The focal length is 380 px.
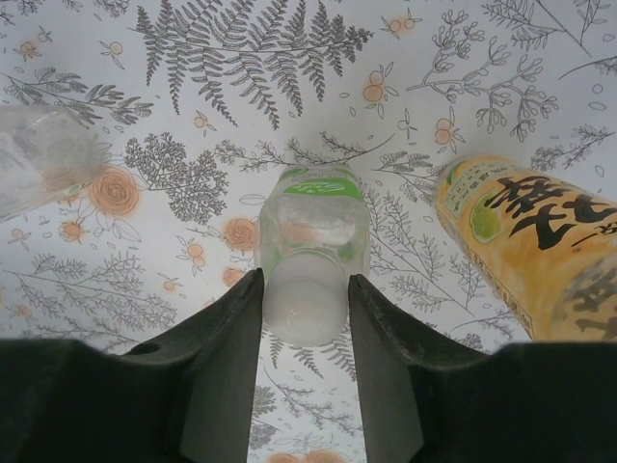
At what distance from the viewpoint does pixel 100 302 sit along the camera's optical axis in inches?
13.11

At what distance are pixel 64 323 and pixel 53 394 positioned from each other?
0.378 m

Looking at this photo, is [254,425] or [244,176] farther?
[254,425]

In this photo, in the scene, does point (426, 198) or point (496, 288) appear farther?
point (426, 198)

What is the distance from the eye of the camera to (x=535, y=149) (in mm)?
266

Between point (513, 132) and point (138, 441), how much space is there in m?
0.287

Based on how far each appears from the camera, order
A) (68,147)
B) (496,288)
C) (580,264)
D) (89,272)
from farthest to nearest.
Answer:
(89,272) > (68,147) > (496,288) > (580,264)

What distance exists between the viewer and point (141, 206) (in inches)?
11.80

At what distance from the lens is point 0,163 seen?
294mm

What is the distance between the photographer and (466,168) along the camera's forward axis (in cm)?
24.2

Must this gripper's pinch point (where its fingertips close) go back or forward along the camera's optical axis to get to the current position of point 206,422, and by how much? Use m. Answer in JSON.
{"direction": "back", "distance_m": 0.081}

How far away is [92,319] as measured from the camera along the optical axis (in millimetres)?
340

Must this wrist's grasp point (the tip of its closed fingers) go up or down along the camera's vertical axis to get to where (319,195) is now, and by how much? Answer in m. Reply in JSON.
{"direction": "up", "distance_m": 0.035}

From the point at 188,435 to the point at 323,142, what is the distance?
23.4cm

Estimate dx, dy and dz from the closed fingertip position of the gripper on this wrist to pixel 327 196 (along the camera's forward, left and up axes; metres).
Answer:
(0.022, -0.009, 0.034)

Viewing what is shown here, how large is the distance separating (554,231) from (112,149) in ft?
0.946

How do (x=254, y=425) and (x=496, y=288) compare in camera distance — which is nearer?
(x=496, y=288)

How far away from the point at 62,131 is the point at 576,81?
0.367m

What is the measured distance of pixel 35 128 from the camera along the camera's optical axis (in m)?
0.284

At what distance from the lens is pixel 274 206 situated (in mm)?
171

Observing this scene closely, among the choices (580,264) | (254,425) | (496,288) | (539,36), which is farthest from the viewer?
(254,425)

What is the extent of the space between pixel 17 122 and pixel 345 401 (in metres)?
0.356

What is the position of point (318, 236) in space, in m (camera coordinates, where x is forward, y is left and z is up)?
(0.156, -0.003, -0.003)

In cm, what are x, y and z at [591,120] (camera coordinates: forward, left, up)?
(25.7, -19.3, 7.5)

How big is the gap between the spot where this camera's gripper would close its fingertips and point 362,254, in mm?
29

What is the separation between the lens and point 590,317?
4.66 inches

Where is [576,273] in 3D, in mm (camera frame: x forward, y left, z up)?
(121, -86, -14)
